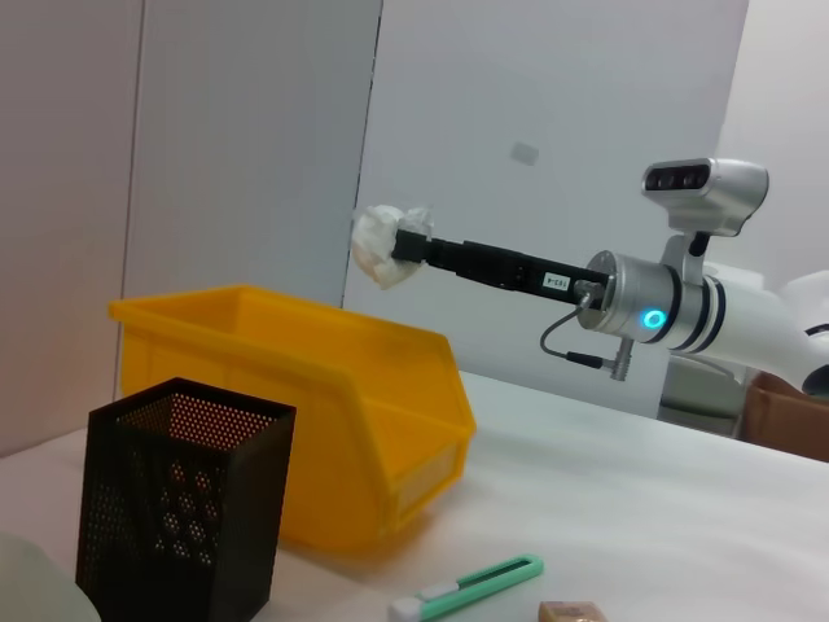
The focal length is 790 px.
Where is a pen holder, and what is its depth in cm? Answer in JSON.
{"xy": [185, 469], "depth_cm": 34.7}
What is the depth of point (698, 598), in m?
0.505
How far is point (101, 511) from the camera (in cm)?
36.2
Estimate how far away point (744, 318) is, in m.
0.557
